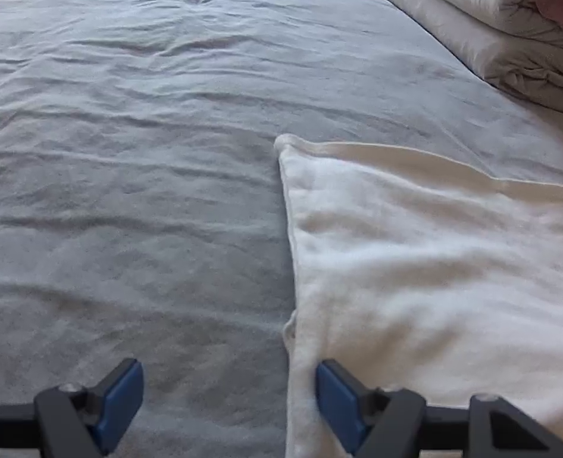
Q1. How much more depth does pixel 257,139 have than pixel 417,216? Tell me briefly.
A1. About 5.3 centimetres.

Q2. Under 30 centimetres from the camera, pixel 15,358?
A2. Yes.

Q3. Judge whether pixel 80,343 lies more than 40 centimetres away from the camera.
A3. No.

Q4. distance from camera to pixel 54,329? Answer in a sentence.
A4. I'd say 17.5 centimetres.

Q5. Estimate the camera's range to pixel 252,343. Answer in a sentence.
A5. It's 19.4 centimetres away.

Q6. How far is pixel 252,343 away from pixel 15,358? Answer in a sentence.
A6. That's roughly 10.6 centimetres.

Q7. i need the depth for pixel 395,54
Answer in a sentence.
A7. That's 59.3 centimetres.

